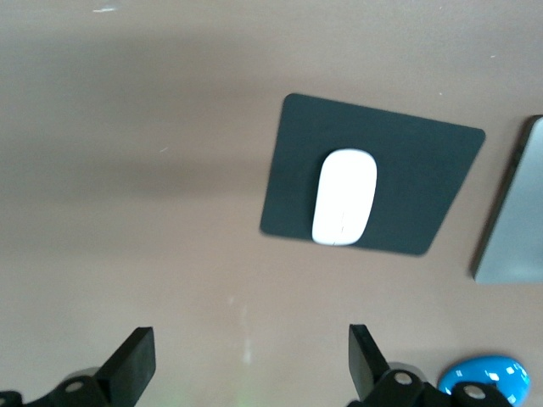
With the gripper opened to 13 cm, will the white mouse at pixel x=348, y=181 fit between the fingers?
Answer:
yes
